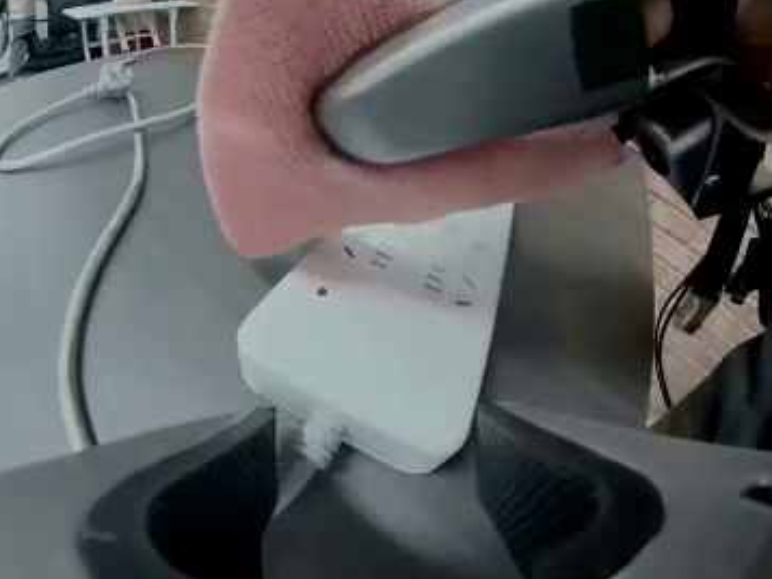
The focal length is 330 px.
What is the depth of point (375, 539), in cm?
8.7
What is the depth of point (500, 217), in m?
0.193
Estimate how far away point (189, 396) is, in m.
0.111
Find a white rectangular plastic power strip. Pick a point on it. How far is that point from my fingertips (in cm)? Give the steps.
Where the fingertips would meet: at (399, 401), depth: about 11.0 cm
White rectangular plastic power strip: at (368, 342), depth: about 11.2 cm
Forward = object depth - fingertip depth = 11.2 - 11.0 = 0.2 cm
Right of the fingertips: about -1.1 cm
Down from the fingertips: about -2.1 cm
Distance = sqrt(forward^2 + right^2 + down^2) = sqrt(0.2^2 + (-1.1)^2 + (-2.1)^2) = 2.4 cm
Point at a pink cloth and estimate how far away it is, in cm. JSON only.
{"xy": [301, 7], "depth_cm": 7.8}
